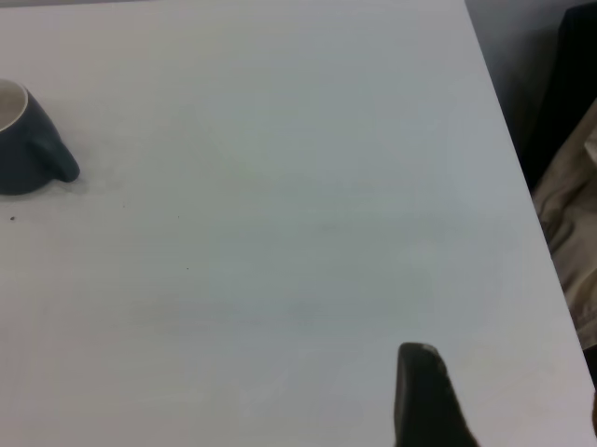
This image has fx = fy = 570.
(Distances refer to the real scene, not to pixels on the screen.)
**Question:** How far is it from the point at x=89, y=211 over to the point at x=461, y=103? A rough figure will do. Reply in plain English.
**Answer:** 423 millimetres

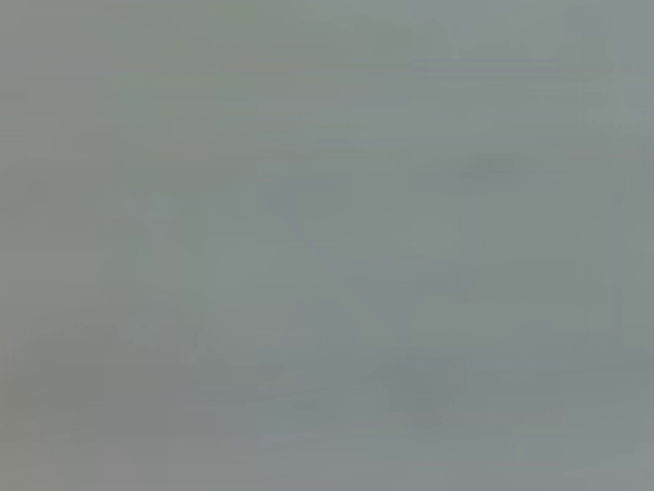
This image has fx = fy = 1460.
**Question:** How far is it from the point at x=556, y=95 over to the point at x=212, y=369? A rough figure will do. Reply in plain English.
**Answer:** 174 millimetres

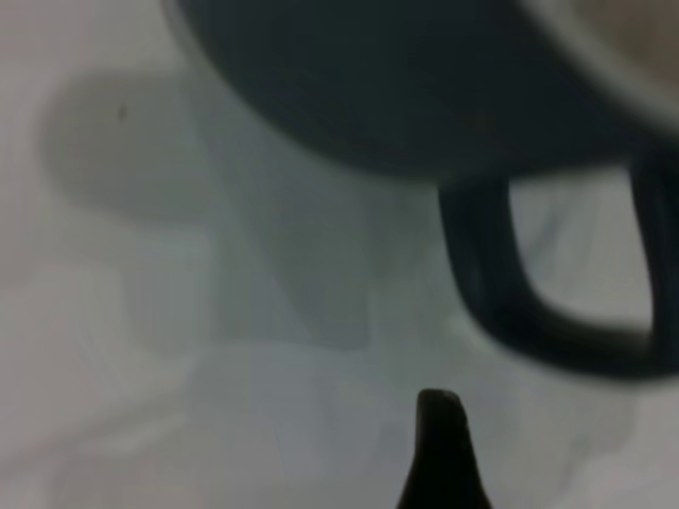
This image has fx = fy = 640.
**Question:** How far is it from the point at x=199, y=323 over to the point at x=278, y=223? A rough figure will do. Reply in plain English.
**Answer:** 29 millimetres

